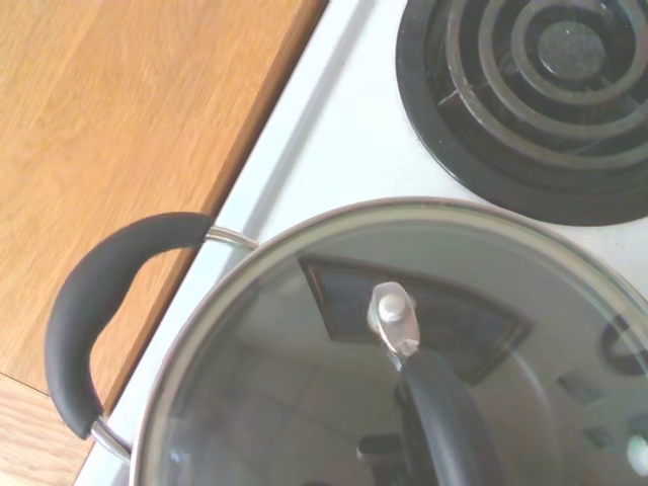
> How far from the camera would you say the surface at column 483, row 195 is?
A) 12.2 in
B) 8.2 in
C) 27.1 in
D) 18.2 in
A) 12.2 in
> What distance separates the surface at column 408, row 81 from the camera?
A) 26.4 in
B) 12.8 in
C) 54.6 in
B) 12.8 in
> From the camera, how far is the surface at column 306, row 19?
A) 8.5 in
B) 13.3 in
B) 13.3 in
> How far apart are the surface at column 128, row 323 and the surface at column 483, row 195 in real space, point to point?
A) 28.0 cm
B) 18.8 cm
B) 18.8 cm
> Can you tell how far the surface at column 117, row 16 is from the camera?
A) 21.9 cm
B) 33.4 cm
B) 33.4 cm
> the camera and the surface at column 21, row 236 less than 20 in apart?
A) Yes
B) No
A) Yes
